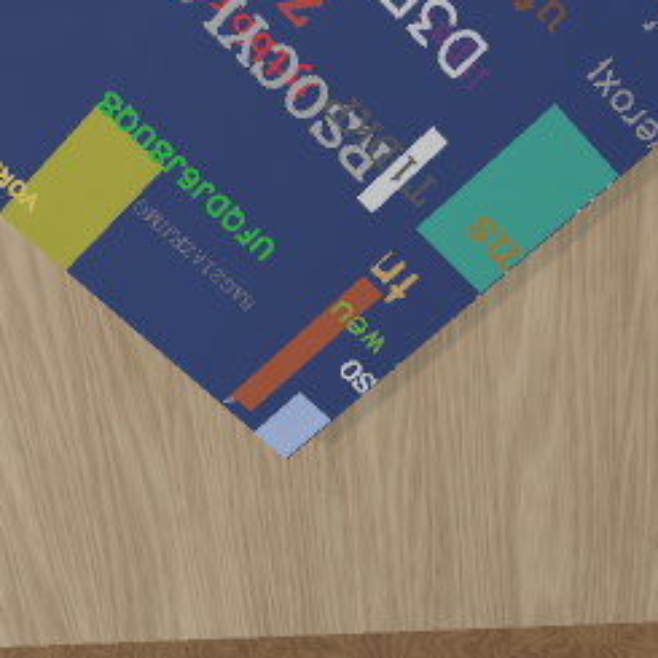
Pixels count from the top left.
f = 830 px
1. depth check: the spot at pixel (60, 428) vs the spot at pixel (414, 149), which is farther
Return JSON.
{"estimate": "spot at pixel (60, 428)"}
2. depth check: the spot at pixel (463, 81) vs the spot at pixel (331, 388), which is farther
Return JSON.
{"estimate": "spot at pixel (331, 388)"}
3. depth check: the spot at pixel (213, 251) vs the spot at pixel (294, 498), which is farther
Return JSON.
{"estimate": "spot at pixel (294, 498)"}
4. Measure how far the spot at pixel (331, 388) and the spot at pixel (414, 149) are from each other. Measure in cm. Return JSON.
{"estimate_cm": 8.6}
5. Taking depth into account, what's the distance between the spot at pixel (213, 251) and the spot at pixel (60, 428) (cm)? Return JSON.
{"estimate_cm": 10.5}
